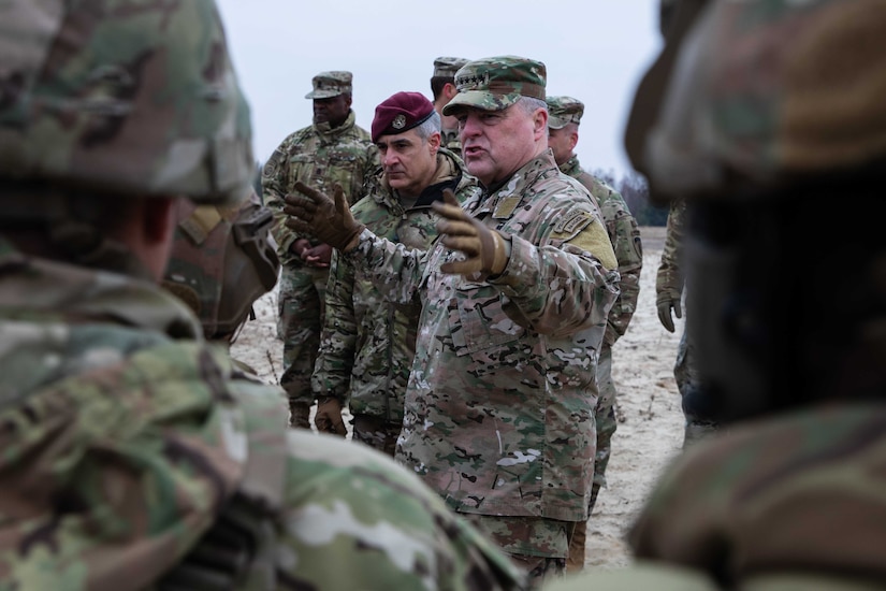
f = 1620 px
What's the camera's distance to the camouflage patrol cap near (497, 83) (feet)? Roughly is fine. Just the number.

13

Could a parallel gripper set to 0.3 feet close around the tan glove near (469, 241)? (yes/no)

no

Guess how far the tan glove near (469, 241) is from the lens. I need it in feet. Roughly is fine. Just the number.

12

Give me the direct distance from the camouflage patrol cap near (497, 83) to the tan glove near (469, 241). I need it in feet. Roughly is fine. Just the number.

2

